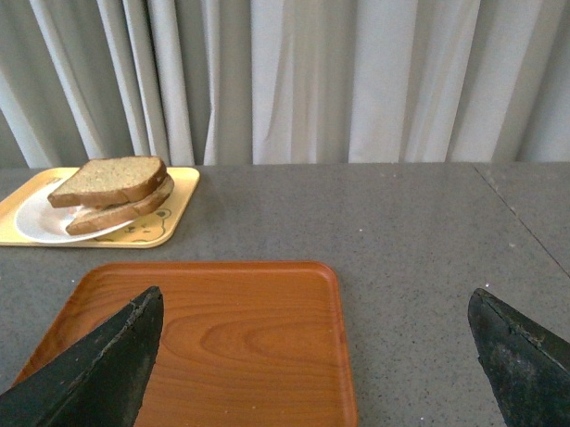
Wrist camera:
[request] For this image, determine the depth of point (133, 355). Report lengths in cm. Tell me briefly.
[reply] Its depth is about 8.2cm.
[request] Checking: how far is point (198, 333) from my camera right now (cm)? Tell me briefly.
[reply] Looks like 38.2cm.
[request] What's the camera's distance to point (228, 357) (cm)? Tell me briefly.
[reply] I'd estimate 36.0cm.
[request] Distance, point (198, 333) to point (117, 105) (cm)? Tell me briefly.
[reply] roughly 48.5cm
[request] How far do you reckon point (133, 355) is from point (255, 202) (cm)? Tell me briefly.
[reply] The distance is about 52.5cm.
